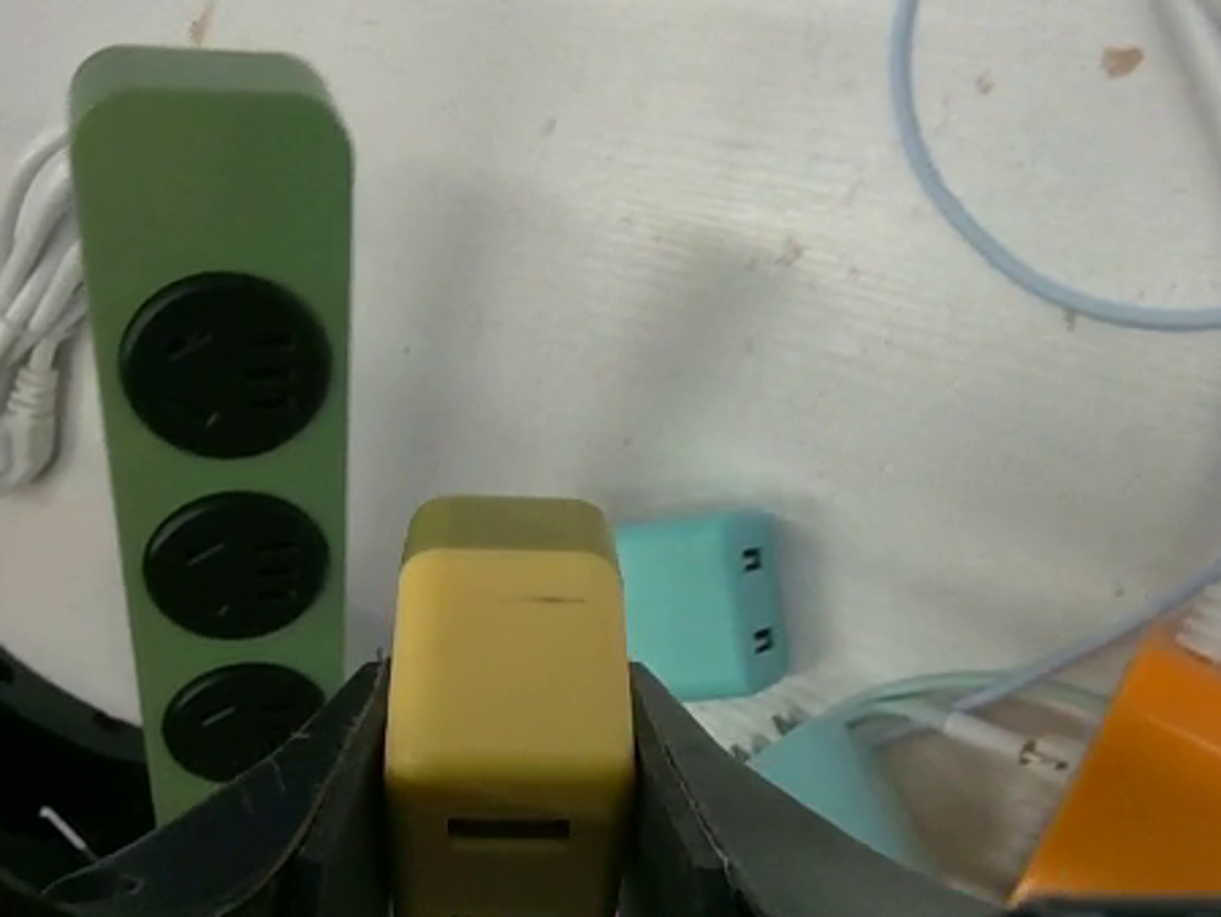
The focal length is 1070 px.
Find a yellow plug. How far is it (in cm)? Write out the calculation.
Location: (511, 725)
Opposite edges: (386, 732), (630, 732)
Size in pixels = 630 - 386 = 244 px
True size: about 2.5 cm
Distance = focal length * true size / size in pixels = 1070 * 2.5 / 244 = 11.0 cm
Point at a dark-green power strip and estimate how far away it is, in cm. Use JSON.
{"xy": [210, 155], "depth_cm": 16.5}
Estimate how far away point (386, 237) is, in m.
0.301
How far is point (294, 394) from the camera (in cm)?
19.3
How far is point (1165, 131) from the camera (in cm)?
19.4
